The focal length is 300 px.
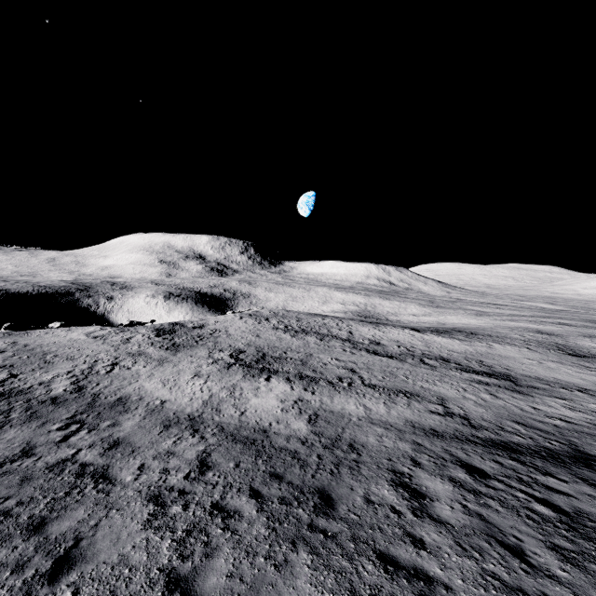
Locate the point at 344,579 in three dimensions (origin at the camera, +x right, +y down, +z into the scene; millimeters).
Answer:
(853, 5214, 5516)

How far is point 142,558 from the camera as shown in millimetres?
5910

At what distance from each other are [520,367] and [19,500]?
3690 centimetres

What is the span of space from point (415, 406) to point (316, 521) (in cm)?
1190

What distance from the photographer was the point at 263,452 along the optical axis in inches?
433

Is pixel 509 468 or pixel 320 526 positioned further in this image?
pixel 509 468

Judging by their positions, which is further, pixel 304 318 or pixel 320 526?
pixel 304 318

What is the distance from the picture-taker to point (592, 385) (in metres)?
24.6

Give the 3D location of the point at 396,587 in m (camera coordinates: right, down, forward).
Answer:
(1.79, 5.26, 5.42)

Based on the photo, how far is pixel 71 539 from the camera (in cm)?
643

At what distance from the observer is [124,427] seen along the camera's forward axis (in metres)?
12.7

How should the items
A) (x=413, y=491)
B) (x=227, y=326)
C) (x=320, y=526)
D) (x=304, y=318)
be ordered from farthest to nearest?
(x=304, y=318) > (x=227, y=326) > (x=413, y=491) > (x=320, y=526)

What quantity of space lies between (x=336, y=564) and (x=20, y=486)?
29.7ft

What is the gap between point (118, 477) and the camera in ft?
29.8

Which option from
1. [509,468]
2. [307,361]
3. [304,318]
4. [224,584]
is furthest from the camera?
[304,318]

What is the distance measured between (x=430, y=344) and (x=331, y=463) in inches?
1303

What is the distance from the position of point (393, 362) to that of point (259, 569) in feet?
80.7

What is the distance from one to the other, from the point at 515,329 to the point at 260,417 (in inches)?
2688

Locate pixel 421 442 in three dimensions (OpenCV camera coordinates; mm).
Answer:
(5173, 6070, 12492)

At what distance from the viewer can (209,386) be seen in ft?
61.6

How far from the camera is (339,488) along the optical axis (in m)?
8.73

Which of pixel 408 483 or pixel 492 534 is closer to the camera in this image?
pixel 492 534

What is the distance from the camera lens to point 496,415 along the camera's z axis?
16.1 meters
